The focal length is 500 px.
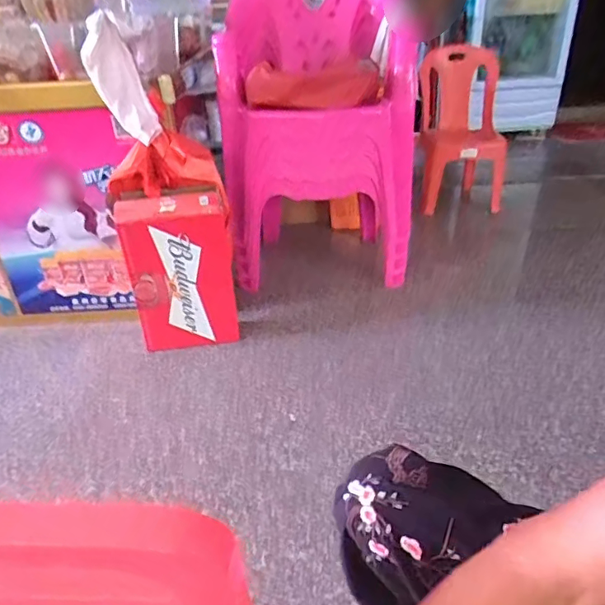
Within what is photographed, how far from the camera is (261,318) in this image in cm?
165.7

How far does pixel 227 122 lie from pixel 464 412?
1.04m

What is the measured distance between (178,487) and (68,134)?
37.12 inches

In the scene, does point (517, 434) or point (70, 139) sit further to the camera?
point (70, 139)

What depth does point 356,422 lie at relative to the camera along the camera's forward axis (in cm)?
121.6

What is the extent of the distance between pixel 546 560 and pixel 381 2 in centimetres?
161.3

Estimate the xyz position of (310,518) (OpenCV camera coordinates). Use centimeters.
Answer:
(1.5, 41.7, 97.3)

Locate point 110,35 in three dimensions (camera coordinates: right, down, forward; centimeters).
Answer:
(-44.3, -61.6, 115.8)

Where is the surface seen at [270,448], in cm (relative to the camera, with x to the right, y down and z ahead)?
(-7.2, 33.0, 113.4)

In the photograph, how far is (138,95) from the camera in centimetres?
125.4

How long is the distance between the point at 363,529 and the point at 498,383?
1.02 meters

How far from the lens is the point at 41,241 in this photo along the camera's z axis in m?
1.50

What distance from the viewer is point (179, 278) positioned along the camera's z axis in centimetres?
137.9

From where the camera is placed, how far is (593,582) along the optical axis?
28.0cm

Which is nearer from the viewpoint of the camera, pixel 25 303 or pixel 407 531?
pixel 407 531

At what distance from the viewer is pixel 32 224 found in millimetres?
1468

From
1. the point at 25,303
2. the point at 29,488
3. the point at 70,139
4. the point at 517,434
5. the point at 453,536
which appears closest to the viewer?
the point at 453,536

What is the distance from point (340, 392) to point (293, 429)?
0.572ft

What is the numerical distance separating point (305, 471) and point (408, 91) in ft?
4.08

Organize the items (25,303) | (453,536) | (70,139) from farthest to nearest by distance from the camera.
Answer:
1. (25,303)
2. (70,139)
3. (453,536)

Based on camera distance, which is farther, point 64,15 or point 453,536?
point 64,15

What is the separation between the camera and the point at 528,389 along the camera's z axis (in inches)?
51.72

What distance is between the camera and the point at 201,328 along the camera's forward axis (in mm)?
1484
